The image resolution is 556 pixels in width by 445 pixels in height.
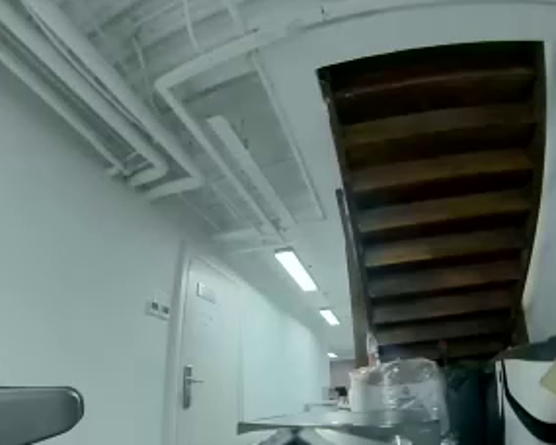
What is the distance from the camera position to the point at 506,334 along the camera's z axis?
1.987 m

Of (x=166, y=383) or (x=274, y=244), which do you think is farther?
(x=274, y=244)

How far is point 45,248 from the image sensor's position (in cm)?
127.4

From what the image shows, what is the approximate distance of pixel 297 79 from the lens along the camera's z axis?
1.474 metres

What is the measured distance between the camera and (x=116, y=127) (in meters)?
1.550

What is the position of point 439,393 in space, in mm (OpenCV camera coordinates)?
(858, 862, 1235)

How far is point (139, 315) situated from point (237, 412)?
144.7 centimetres

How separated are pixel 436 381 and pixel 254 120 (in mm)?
1921

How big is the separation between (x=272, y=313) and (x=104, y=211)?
2.573 m

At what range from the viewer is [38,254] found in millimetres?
1227

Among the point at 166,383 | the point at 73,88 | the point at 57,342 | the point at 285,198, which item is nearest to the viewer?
the point at 57,342

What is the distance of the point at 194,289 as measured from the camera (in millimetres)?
2323

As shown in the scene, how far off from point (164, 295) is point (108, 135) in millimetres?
1131

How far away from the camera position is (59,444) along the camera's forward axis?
94.9cm

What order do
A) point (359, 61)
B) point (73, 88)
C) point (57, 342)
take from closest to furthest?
point (57, 342)
point (73, 88)
point (359, 61)

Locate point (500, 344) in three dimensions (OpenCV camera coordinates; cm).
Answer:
(193.9, 96.9, 200.4)

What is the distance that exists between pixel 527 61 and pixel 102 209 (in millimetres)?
2576

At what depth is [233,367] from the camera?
99.55 inches

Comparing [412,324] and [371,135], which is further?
[412,324]

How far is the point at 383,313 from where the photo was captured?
7.137 ft

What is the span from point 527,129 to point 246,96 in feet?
5.501

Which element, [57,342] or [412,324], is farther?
[412,324]

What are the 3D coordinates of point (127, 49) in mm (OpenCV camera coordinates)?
(-798, -959, 1464)
